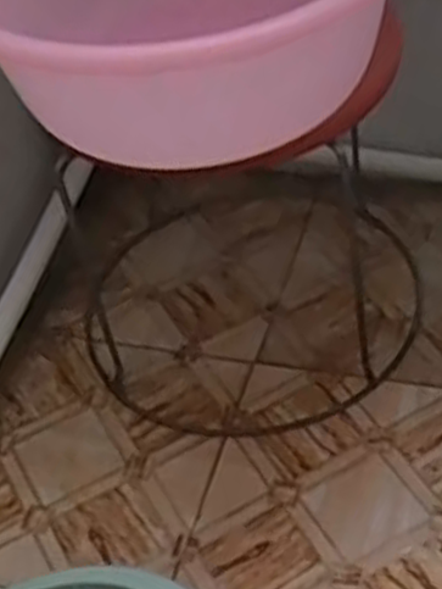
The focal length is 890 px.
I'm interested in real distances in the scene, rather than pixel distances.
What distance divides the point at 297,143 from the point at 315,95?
1.36 inches

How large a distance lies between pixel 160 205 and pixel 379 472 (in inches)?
17.48

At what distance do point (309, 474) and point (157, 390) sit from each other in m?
0.190

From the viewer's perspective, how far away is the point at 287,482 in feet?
2.658

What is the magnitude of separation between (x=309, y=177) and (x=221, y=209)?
0.114 m

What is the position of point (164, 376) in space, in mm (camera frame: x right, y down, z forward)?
(-58, 85, 925)

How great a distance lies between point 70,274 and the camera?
3.505 ft

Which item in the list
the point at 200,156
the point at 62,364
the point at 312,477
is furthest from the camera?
the point at 62,364

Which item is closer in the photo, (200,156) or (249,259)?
(200,156)

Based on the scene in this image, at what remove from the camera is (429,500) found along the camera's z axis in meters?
0.772

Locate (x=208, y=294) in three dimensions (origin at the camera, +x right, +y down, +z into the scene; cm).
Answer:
(-1.3, 0.2, 99.7)

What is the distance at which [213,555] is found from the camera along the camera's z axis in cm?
76.9

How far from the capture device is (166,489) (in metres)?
0.828

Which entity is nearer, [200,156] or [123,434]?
[200,156]

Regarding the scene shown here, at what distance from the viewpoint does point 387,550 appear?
2.436 ft

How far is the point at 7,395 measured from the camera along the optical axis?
93.3 cm

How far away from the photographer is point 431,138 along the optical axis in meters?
0.967

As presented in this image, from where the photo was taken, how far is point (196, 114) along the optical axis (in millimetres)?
662

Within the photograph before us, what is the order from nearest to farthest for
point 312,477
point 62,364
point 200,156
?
point 200,156, point 312,477, point 62,364

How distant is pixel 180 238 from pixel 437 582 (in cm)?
52.1

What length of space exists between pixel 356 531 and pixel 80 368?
1.142ft

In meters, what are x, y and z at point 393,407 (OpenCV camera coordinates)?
(0.167, 0.109, 0.849)
